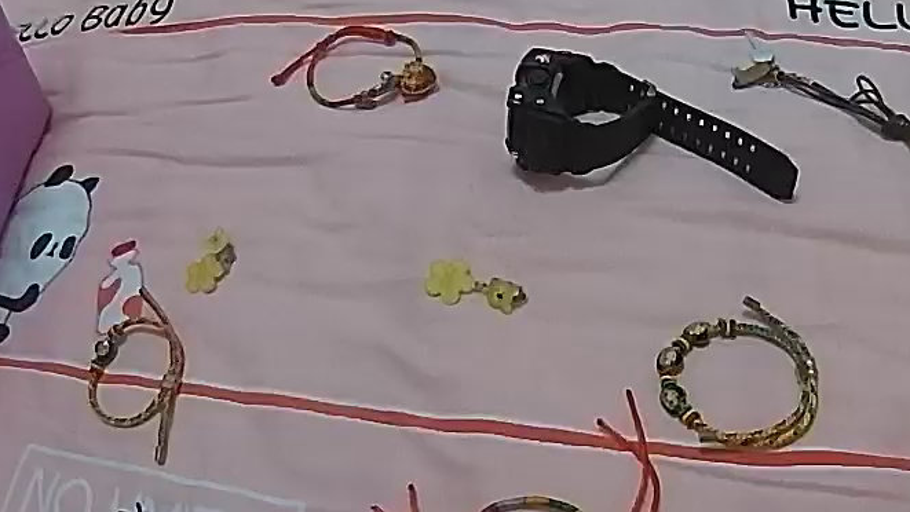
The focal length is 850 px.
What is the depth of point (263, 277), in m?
0.37
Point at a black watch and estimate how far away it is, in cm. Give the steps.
Position in the image: (559, 88)
Endpoints: (508, 107), (749, 133)
Span in pixels = sqrt((749 - 508)^2 + (133 - 107)^2) = 242 px
Actual span ≈ 10.8 cm
Distance from the camera = focal length * actual span / span in pixels = 850 * 10.8 / 242 = 37.9 cm
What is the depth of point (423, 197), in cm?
38.6
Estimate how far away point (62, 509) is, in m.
0.32
